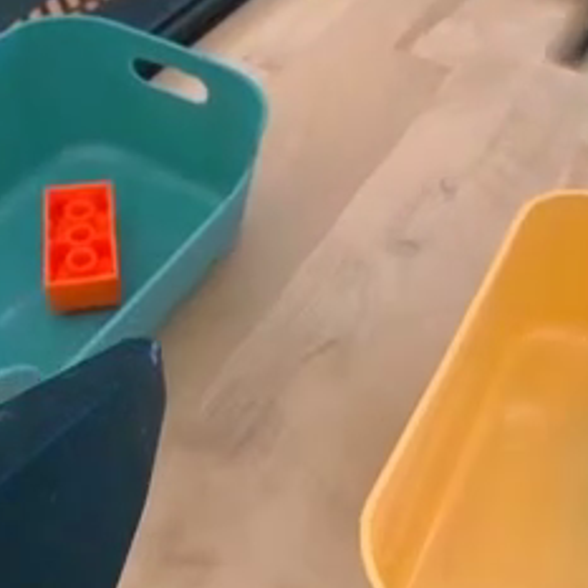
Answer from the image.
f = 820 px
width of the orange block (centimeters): 3
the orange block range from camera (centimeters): 39
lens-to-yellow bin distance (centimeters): 31
